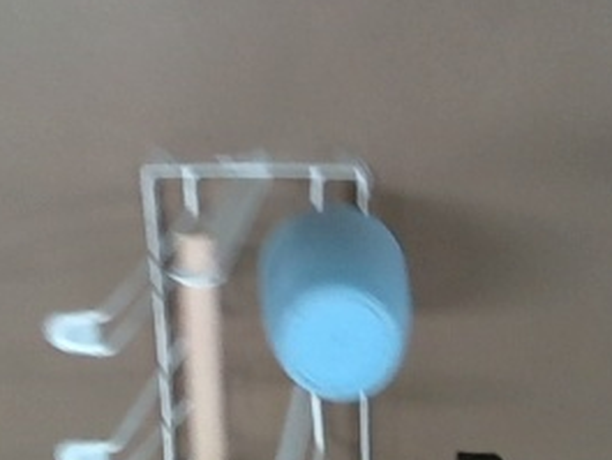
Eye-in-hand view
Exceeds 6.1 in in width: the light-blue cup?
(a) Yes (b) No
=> (b)
